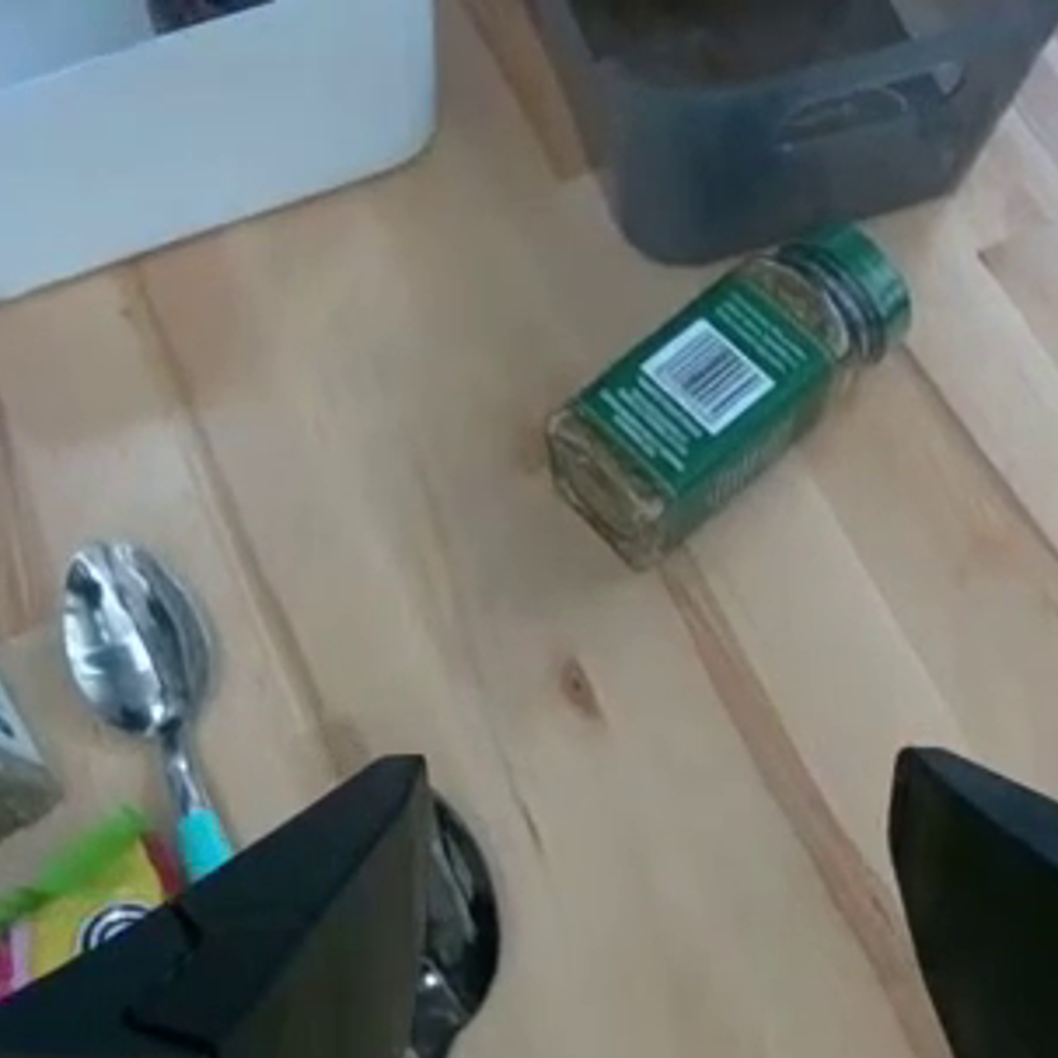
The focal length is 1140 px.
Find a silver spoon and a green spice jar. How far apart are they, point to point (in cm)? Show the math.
Silver spoon: pixel (462, 895), depth ≈ 28.8 cm
Green spice jar: pixel (679, 424), depth ≈ 30.4 cm
Difference in the image plane ≈ 13.4 cm
Depth difference = 30.4 - 28.8 = 1.6 cm
Straight-line distance = √(difference in the image plane² + depth difference²) = √(13.4² + 1.6²) = 13.5 cm
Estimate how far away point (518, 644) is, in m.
0.330
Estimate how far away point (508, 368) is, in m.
0.362
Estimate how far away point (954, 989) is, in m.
0.094
